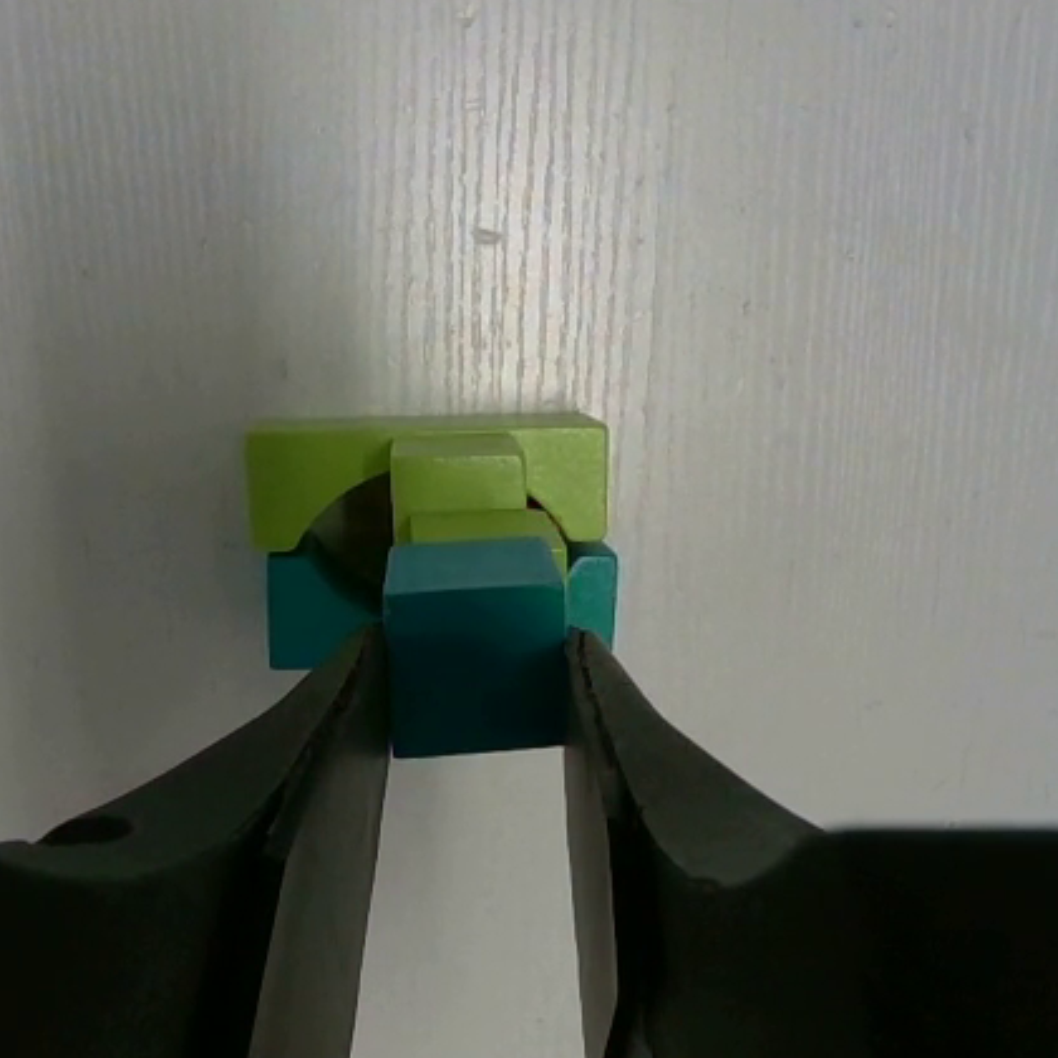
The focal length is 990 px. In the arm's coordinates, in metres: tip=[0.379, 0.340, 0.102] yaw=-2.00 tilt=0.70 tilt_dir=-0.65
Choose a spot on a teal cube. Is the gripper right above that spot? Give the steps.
Teal cube: at (474, 613)
Spot straight below the gripper: (480, 651)
Gap right in the image ≈ -0.002 m
Gap up in the image ≈ 0.008 m
Image right, in the arm's axes = (cos(yaw), sin(yaw)) = (cos(-2.00), sin(-2.00)) = (-0.416, -0.909)
Image up, in the arm's axes = (-sin(yaw), cos(yaw)) = (0.909, -0.416)
Move = gap right × image right + gap up × image up = -0.002 × (-0.416, -0.909) + 0.008 × (0.909, -0.416) = (0.008, -0.002) m
Target = tip + move = (0.379, 0.340) + (0.008, -0.002) = (0.387, 0.338) m
Distance to move = √(0.008² + (-0.002)²) = 0.008 m
Lined up (within 0.02 m)? 0.008 < 0.02, so yes
